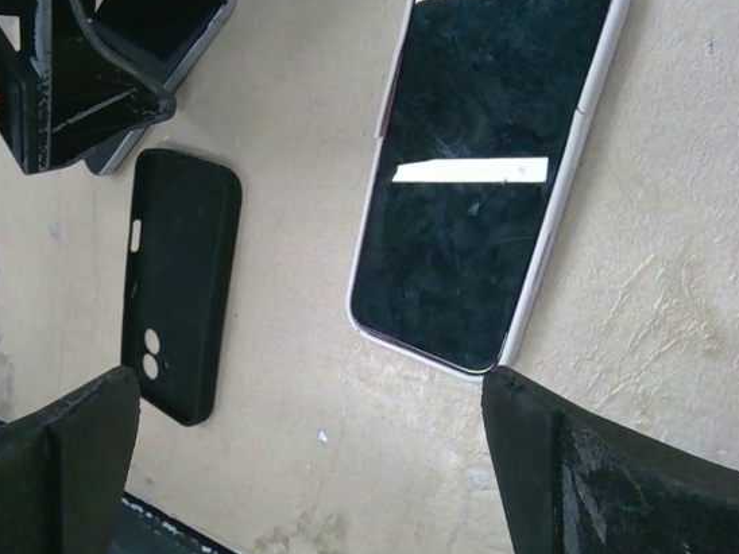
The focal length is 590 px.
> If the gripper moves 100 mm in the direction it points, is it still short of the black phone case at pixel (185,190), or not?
Yes
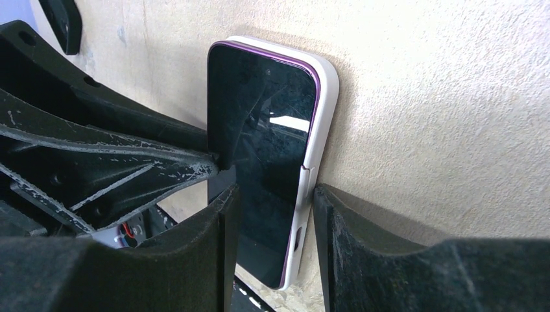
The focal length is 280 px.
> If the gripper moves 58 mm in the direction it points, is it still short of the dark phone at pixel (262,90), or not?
No
